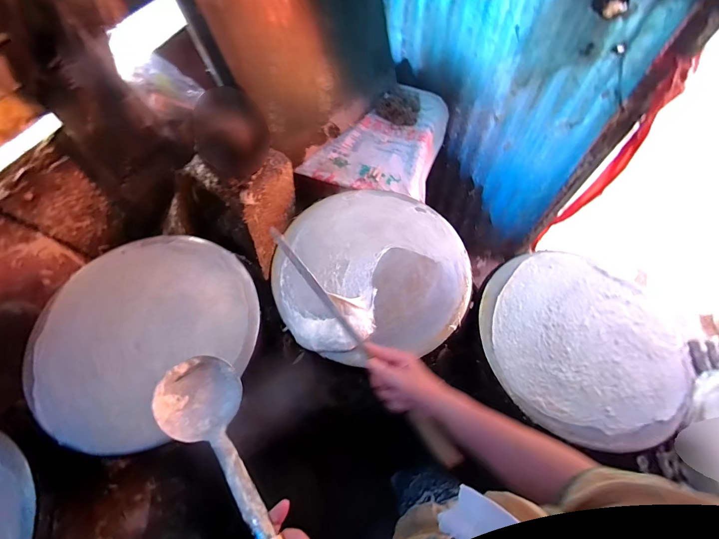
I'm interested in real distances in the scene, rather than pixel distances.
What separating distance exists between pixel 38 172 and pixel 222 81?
0.447 metres

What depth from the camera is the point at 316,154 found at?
971 mm

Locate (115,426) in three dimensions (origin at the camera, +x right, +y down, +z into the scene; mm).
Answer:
(-365, 235, 503)

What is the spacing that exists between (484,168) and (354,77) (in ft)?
1.918

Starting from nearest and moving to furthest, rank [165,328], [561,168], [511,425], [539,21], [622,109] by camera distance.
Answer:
[511,425]
[165,328]
[539,21]
[622,109]
[561,168]

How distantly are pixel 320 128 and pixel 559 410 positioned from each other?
875 mm

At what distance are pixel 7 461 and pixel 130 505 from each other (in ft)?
0.894

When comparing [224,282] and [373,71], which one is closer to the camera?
[224,282]

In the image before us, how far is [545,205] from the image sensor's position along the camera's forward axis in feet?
4.190

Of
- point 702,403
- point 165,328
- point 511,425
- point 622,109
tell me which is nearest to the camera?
point 511,425

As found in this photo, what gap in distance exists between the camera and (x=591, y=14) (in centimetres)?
75.6

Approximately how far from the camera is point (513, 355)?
0.607 meters

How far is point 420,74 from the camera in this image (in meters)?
1.084

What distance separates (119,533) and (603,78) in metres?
1.474

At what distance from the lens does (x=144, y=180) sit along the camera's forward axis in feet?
2.954

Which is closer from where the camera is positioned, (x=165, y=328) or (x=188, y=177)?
(x=165, y=328)

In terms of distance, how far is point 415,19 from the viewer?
964 mm

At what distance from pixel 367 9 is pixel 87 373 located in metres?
1.045

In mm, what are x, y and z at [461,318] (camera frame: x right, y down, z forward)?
(187, 89, 615)

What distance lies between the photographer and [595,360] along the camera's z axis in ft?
1.964

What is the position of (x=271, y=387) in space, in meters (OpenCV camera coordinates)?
(-0.264, 0.354, 1.007)

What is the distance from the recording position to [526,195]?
127.8 cm

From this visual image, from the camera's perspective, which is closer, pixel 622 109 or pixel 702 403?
pixel 702 403
